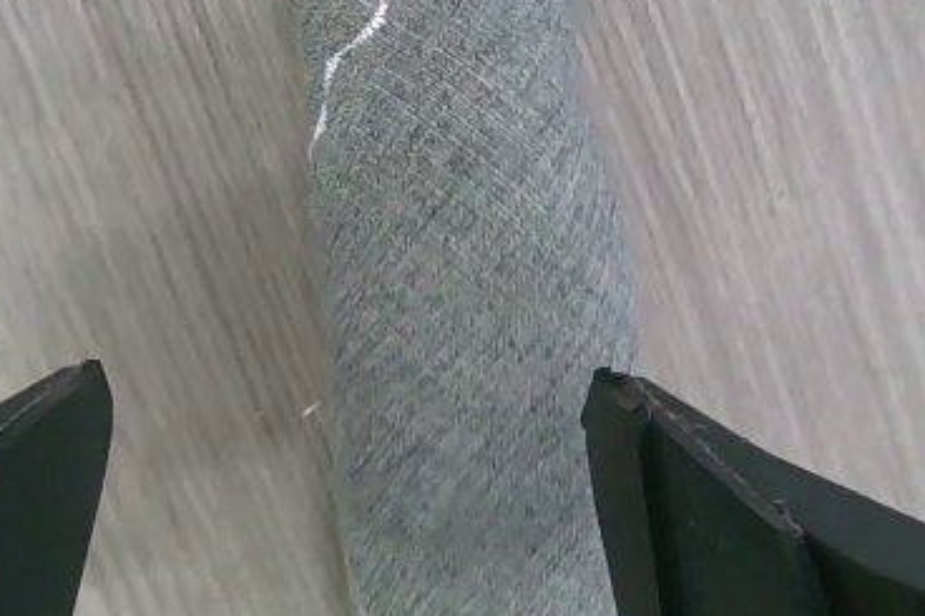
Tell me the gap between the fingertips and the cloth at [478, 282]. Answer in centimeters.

Approx. 4.6 cm

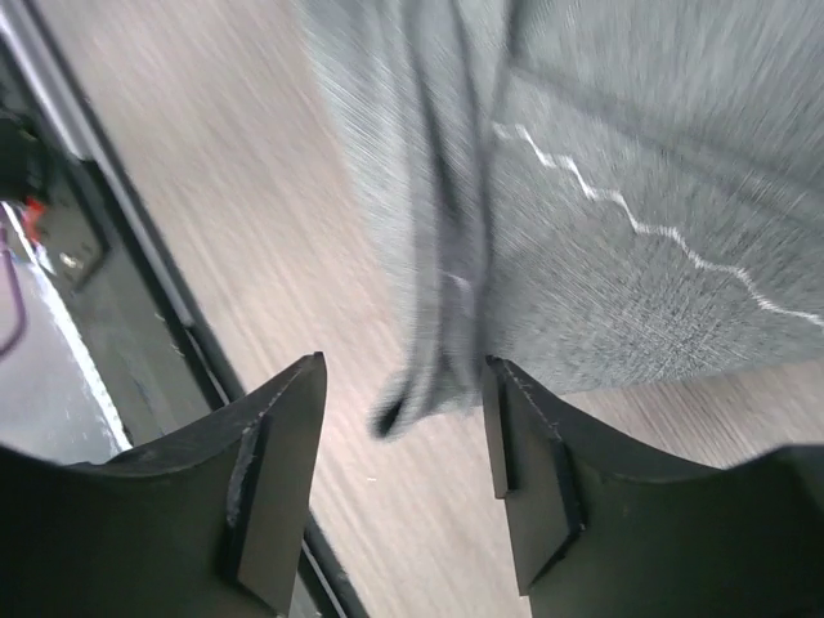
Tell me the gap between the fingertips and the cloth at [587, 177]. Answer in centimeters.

Approx. 10.2 cm

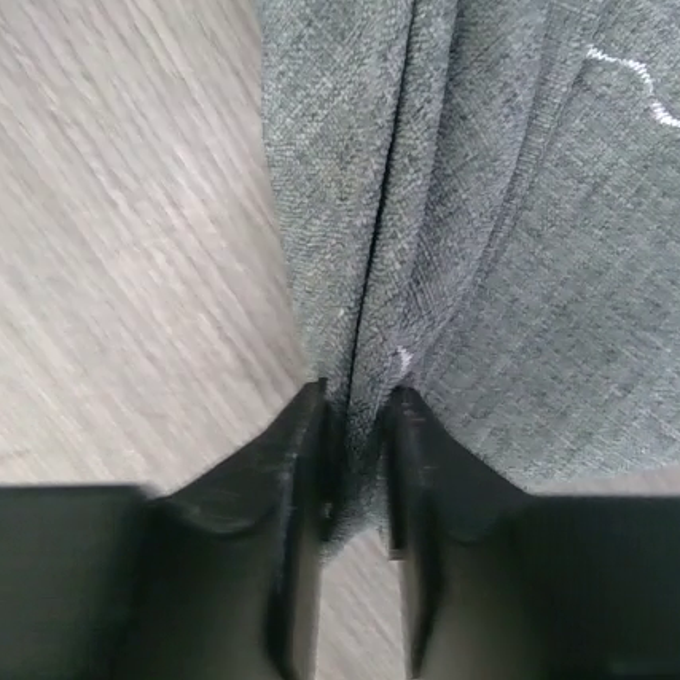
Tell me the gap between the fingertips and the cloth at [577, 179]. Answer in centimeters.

Approx. 7.3 cm

